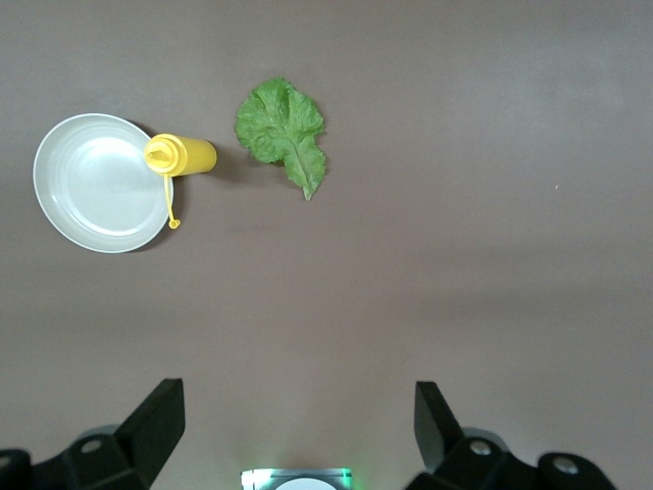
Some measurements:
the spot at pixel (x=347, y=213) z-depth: 0.603 m
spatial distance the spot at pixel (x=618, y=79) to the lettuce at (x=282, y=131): 0.482 m
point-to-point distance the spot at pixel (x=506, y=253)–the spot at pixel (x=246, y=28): 0.507 m
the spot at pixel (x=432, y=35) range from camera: 0.542 m
